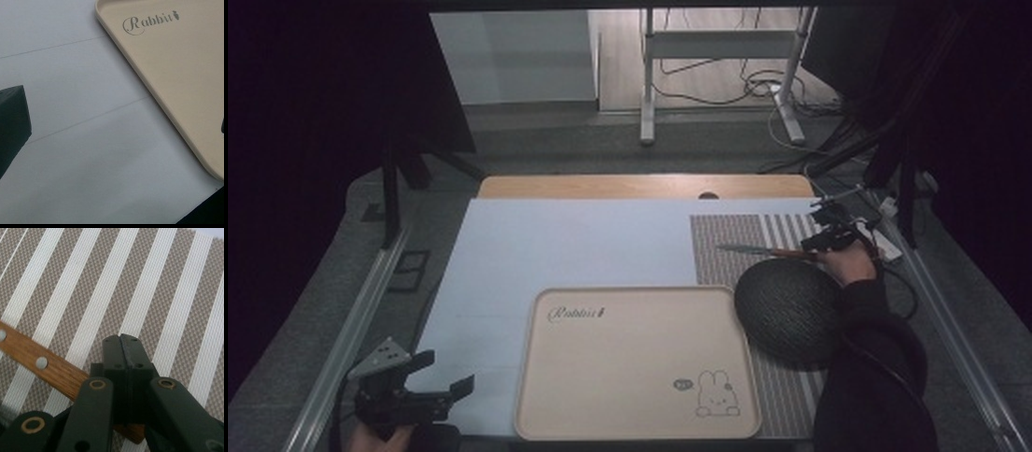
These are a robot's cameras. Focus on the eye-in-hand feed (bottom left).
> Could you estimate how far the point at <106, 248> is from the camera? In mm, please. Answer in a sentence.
The estimated depth of the point at <106, 248> from the camera is 126 millimetres.
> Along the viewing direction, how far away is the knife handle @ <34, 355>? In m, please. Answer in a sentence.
From the viewpoint of this photo, the knife handle @ <34, 355> is 0.100 metres away.
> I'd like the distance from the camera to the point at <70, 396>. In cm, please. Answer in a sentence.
The distance from the camera to the point at <70, 396> is 8.6 centimetres.
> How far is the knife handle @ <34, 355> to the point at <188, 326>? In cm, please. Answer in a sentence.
The knife handle @ <34, 355> and the point at <188, 326> are 8.5 centimetres apart.
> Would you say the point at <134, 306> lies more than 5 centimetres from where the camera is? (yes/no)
yes
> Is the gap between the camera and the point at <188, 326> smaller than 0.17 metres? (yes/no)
yes
